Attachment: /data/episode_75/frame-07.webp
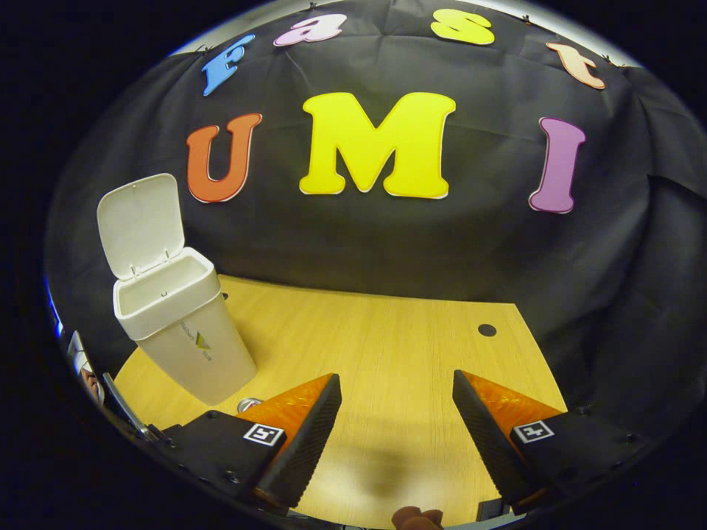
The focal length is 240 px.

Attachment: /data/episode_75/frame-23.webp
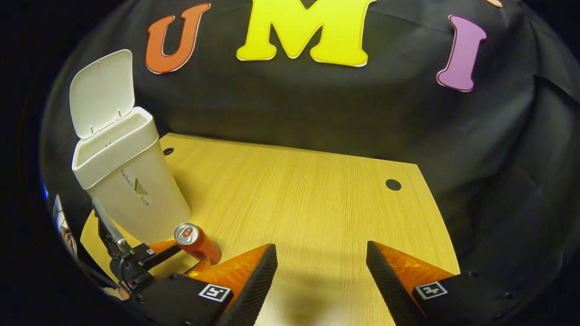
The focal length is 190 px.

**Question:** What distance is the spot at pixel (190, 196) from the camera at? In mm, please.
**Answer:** 471

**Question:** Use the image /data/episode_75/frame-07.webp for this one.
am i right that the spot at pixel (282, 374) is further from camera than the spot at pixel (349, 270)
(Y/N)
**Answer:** N.

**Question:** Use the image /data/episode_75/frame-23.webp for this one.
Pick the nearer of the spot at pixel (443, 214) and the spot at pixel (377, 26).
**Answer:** spot at pixel (377, 26)

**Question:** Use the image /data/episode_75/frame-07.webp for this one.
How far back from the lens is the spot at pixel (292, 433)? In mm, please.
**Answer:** 74

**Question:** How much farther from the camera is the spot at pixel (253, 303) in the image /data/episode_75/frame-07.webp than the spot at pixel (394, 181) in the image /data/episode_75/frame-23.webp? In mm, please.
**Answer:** 164

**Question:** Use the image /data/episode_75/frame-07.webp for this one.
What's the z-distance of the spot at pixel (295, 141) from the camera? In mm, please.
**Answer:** 510

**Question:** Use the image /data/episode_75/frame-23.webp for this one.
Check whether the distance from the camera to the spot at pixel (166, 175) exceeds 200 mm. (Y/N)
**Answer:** Y.

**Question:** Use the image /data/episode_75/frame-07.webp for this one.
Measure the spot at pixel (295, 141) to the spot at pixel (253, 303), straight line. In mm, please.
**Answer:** 537

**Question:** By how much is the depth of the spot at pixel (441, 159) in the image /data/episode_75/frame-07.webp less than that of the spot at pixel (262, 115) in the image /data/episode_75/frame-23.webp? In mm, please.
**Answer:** 121

